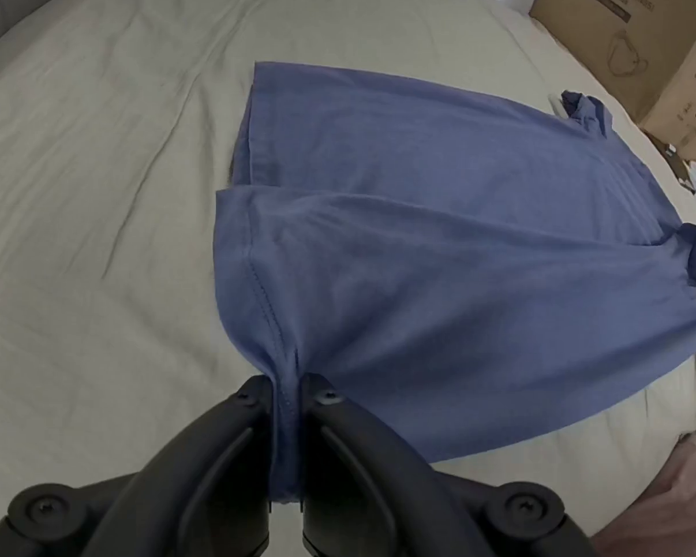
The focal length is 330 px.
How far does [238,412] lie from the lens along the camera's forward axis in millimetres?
81

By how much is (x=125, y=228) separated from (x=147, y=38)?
0.307 m

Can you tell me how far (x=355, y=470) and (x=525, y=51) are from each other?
2.479 feet

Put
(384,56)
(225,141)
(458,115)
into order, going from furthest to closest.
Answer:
(384,56) → (458,115) → (225,141)

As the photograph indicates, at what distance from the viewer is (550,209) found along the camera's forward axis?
259 mm

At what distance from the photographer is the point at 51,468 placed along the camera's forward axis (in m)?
0.114

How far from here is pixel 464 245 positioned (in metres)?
0.212

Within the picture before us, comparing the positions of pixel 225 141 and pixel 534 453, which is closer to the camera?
pixel 534 453

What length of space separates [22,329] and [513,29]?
99.4 cm

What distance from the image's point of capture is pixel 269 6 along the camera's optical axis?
0.369 m

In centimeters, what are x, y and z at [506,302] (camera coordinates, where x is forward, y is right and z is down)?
(20.5, 10.6, 1.8)

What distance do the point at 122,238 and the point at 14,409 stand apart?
140mm

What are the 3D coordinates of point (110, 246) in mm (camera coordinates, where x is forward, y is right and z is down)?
(177, -156, -19)

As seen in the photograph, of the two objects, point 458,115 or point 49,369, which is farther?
point 458,115

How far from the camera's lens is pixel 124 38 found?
0.924ft

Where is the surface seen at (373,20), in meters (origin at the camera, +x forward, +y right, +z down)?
(0.398, 0.058, -0.387)

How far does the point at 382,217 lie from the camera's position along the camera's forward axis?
202 millimetres

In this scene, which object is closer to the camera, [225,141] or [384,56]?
[225,141]

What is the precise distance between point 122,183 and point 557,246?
34.9cm

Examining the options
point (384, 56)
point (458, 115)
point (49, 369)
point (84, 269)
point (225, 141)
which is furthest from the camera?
point (384, 56)

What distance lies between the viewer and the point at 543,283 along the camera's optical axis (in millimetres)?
222

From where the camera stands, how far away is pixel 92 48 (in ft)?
0.866

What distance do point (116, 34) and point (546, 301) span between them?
58.0 centimetres
